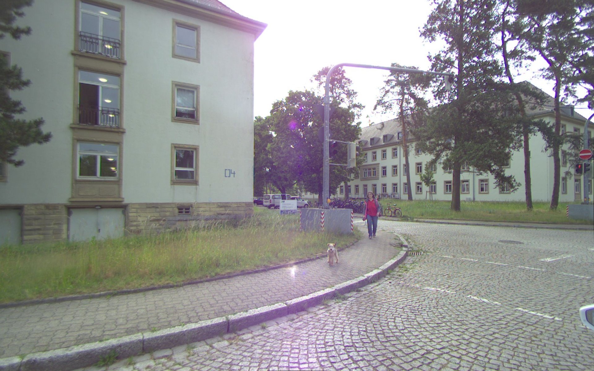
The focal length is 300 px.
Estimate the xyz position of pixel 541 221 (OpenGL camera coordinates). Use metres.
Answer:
(13.52, -1.83, -17.03)

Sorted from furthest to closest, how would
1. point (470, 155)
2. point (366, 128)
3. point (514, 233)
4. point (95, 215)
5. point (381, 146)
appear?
point (366, 128), point (381, 146), point (470, 155), point (95, 215), point (514, 233)

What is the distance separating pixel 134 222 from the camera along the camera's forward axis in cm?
1625

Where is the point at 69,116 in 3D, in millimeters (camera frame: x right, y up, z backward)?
(-11278, 3364, -14976)

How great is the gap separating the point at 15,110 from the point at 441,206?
25821 mm

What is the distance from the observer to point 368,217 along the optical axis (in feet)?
36.8

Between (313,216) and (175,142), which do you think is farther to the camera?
(175,142)

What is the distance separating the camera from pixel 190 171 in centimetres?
2064

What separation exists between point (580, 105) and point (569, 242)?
1052cm

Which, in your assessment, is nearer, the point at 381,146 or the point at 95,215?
the point at 95,215

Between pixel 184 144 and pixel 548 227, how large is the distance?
62.3ft

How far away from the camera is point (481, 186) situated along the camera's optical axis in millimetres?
46409

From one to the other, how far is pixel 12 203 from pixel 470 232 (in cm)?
2003

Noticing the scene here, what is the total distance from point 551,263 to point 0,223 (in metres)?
20.6

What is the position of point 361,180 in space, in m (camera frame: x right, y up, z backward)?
(14.33, 1.60, -70.19)

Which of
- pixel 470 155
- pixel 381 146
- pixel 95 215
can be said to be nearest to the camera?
pixel 95 215

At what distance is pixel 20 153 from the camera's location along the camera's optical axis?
14.1m

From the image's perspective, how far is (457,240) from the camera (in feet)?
34.6

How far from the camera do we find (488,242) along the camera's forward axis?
10.1 metres

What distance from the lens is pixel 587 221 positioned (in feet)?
55.6

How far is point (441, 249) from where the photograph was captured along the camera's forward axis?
923cm

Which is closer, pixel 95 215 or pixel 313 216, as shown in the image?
pixel 313 216

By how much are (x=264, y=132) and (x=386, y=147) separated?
26.2m
